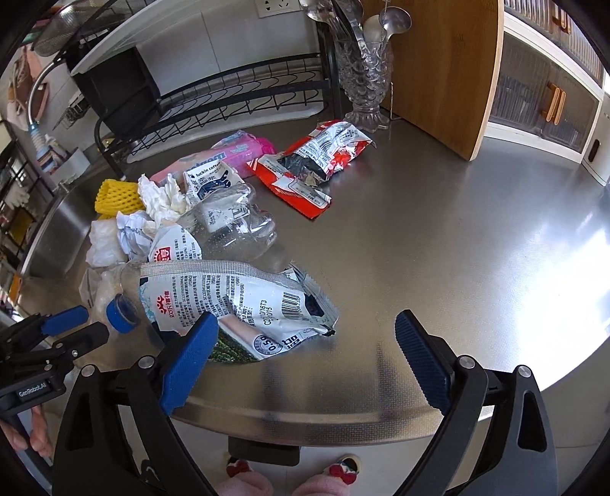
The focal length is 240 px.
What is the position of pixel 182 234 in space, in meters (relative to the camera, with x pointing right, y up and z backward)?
(-0.078, 0.011, -0.136)

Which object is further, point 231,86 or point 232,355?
point 231,86

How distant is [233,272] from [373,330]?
99 millimetres

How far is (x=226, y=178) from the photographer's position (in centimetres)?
21.9

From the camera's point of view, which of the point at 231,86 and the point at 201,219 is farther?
the point at 231,86

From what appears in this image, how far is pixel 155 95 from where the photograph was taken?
1.305ft

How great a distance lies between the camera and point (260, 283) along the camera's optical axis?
13.4 cm

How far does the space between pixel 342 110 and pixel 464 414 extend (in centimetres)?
34.0

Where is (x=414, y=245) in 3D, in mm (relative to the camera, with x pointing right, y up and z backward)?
(91, 4, -180)

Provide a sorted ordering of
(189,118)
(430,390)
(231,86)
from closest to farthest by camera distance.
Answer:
1. (430,390)
2. (189,118)
3. (231,86)

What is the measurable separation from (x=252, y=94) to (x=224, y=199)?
0.176m

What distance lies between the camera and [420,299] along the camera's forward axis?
0.155m

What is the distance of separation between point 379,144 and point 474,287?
20.4 cm

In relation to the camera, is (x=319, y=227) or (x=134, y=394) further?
(x=319, y=227)

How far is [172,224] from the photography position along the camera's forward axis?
13.4cm

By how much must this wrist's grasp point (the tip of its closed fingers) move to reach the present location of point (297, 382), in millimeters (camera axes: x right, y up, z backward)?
(-6, -50, -8)

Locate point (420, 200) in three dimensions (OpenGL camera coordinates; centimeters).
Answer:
(11.3, 4.9, -20.5)

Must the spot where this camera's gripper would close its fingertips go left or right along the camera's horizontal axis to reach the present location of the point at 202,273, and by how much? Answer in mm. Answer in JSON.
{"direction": "left", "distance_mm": 59}

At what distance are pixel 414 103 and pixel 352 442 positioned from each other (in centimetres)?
37.8

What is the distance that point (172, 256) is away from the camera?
0.132 metres

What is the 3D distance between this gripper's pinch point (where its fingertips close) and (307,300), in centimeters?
2.4

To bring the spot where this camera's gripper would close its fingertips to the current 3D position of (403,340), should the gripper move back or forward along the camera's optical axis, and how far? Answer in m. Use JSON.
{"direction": "back", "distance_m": 0.030}

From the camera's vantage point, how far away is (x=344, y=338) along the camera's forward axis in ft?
0.491

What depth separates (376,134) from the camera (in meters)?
0.278

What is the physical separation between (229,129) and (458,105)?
0.308 metres

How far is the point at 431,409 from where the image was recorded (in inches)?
4.36

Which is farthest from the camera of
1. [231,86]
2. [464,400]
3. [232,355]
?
[231,86]
